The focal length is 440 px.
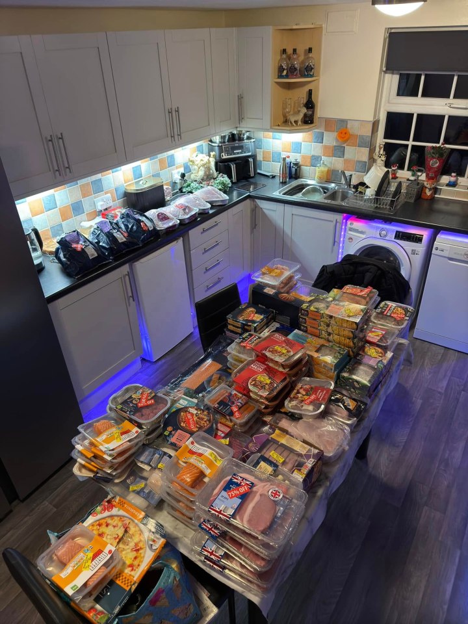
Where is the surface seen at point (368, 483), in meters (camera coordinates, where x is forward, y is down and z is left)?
(2.47, 0.97, -0.76)

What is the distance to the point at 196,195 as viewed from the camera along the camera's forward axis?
138 inches

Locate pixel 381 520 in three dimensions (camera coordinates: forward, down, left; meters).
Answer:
(2.29, 1.10, -0.77)

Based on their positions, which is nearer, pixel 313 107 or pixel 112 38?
pixel 112 38

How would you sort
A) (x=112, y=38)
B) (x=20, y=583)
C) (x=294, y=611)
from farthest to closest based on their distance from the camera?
(x=112, y=38)
(x=294, y=611)
(x=20, y=583)

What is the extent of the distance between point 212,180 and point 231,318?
2.16 metres

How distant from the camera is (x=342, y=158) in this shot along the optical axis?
392 cm

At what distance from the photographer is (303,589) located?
6.63 ft

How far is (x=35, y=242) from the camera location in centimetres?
261

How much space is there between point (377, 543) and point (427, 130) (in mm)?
3103

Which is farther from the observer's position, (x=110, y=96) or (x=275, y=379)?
(x=110, y=96)

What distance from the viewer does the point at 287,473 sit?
1.41m

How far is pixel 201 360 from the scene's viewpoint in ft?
6.97

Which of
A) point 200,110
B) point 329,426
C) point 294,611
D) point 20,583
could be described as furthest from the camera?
point 200,110

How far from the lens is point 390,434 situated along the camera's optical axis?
9.03 ft

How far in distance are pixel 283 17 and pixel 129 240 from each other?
2359mm

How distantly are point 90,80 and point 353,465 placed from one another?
2.74 metres

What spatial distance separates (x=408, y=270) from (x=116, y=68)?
248 cm

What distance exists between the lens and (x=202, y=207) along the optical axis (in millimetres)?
3422

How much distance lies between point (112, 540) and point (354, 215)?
2943mm

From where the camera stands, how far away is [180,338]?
142 inches

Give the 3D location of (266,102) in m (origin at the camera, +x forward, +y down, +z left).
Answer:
(3.74, -1.80, -0.28)

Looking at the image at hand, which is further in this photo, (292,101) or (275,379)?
(292,101)
